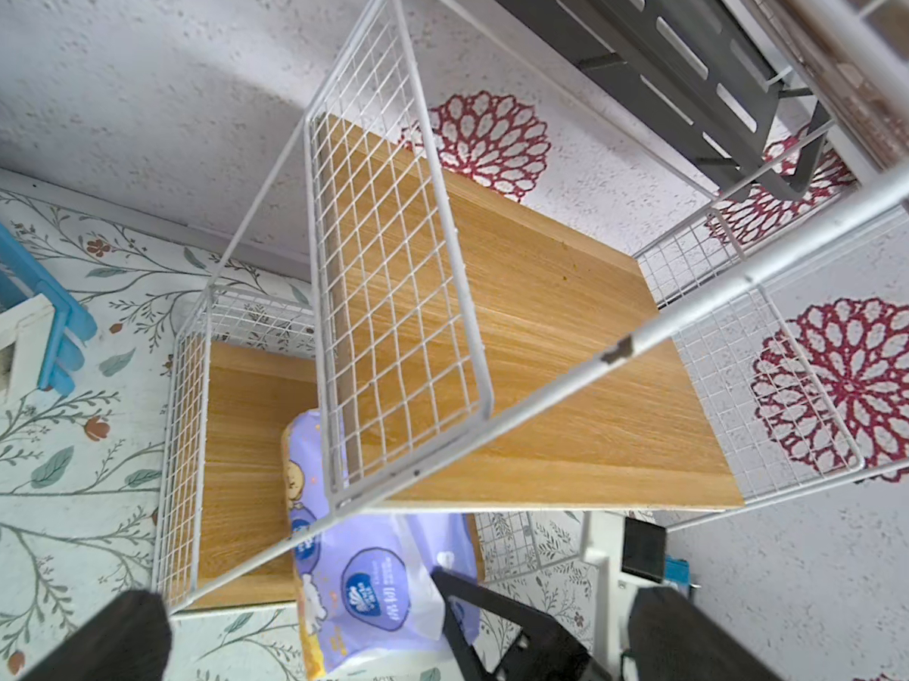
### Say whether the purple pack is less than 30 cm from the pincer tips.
yes

